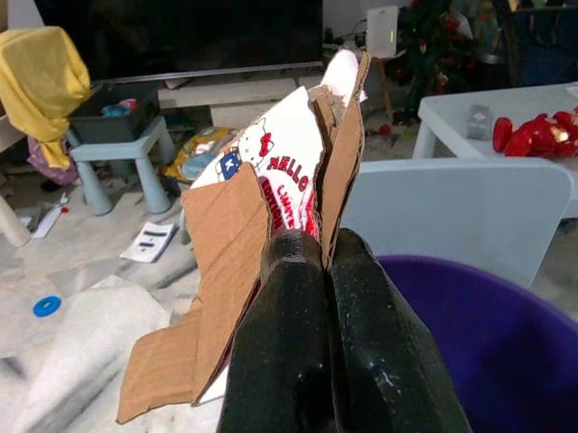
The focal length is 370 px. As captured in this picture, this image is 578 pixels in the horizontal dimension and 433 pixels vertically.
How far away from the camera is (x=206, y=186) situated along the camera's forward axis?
0.652ft

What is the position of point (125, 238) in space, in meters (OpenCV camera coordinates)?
(-0.585, 0.078, 1.286)

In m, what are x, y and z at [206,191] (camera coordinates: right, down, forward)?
(-0.045, -0.013, 0.196)

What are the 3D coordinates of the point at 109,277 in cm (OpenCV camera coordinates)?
(-57.0, 19.2, 114.5)

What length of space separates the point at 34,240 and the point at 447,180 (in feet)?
4.669

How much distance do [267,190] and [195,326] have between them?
0.071m

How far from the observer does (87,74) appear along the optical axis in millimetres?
1330

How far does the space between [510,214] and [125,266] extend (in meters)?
1.106

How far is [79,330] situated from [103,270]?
227mm

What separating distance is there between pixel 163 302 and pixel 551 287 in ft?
3.617

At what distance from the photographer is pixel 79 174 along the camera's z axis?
1.326 m

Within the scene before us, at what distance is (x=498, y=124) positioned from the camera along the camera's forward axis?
74.3cm

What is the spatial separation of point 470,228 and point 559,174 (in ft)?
0.349

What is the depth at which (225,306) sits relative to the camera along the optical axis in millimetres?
144

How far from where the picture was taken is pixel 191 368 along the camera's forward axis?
0.471ft

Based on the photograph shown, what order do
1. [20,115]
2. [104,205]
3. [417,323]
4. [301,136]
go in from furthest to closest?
1. [104,205]
2. [20,115]
3. [301,136]
4. [417,323]

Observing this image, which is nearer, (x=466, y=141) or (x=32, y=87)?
(x=466, y=141)

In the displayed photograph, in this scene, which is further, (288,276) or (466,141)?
(466,141)

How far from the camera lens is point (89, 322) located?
1014 millimetres

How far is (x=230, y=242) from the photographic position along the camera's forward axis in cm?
16.2

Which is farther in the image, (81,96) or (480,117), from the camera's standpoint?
(81,96)

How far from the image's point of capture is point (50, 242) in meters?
1.294

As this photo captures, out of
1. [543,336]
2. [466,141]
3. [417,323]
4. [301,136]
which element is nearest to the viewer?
[417,323]
